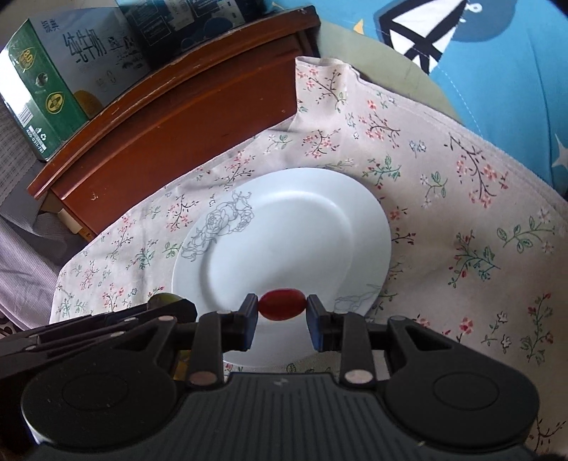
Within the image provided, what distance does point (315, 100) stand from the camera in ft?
0.97

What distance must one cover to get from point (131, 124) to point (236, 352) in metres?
0.30

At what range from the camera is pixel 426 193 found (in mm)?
205

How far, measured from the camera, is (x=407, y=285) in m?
0.18

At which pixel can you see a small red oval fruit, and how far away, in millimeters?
[282, 304], 135 millimeters

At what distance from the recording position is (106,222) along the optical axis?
378mm

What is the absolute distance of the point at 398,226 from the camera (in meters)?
0.21

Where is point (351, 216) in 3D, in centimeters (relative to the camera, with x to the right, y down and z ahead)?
(6.1, -1.9, 22.4)

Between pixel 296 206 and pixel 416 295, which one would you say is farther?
pixel 296 206

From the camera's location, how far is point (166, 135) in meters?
0.32

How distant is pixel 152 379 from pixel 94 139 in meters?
0.34

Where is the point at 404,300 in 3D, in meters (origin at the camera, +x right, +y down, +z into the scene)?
(0.089, 0.044, 0.170)

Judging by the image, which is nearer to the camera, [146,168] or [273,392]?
[273,392]

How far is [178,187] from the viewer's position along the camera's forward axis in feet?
1.17

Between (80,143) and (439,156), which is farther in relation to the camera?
(80,143)

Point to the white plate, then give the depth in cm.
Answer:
[284,230], 24.8 cm

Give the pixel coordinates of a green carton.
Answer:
[46,81]

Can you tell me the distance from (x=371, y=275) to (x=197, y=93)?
11.48 inches

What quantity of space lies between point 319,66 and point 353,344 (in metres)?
0.28

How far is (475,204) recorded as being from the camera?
0.15 m
